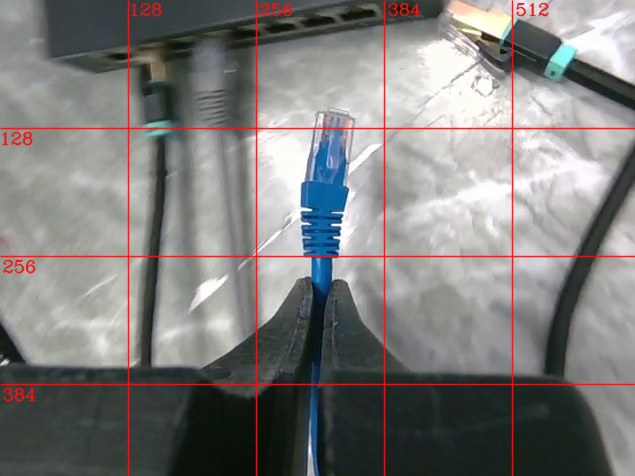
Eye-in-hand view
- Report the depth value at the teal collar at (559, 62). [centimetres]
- Looking through the camera, the teal collar at (559, 62) is about 13.2 cm away.
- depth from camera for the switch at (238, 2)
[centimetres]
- The estimated depth of the switch at (238, 2) from the camera is 15.5 cm.
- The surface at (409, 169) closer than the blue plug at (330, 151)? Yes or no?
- No.
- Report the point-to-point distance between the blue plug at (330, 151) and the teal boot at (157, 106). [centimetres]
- The actual distance between the blue plug at (330, 151) and the teal boot at (157, 106) is close to 8.8 cm.
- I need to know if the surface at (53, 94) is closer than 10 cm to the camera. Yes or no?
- No.
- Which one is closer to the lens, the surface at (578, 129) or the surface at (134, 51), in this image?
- Checking the surface at (578, 129) against the surface at (134, 51), the one with less depth is the surface at (578, 129).
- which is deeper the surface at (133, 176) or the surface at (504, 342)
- Comparing the surface at (133, 176) with the surface at (504, 342), the object at greater depth is the surface at (133, 176).
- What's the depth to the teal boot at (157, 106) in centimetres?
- The teal boot at (157, 106) appears at a camera distance of 18.2 cm.
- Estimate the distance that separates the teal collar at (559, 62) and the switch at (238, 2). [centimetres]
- The real-world distance between the teal collar at (559, 62) and the switch at (238, 2) is approximately 10.7 cm.
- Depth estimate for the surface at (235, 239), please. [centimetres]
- The surface at (235, 239) is at a depth of 19.3 cm.
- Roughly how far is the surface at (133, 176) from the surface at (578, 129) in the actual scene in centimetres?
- distance from the surface at (133, 176) to the surface at (578, 129) is roughly 18.1 cm
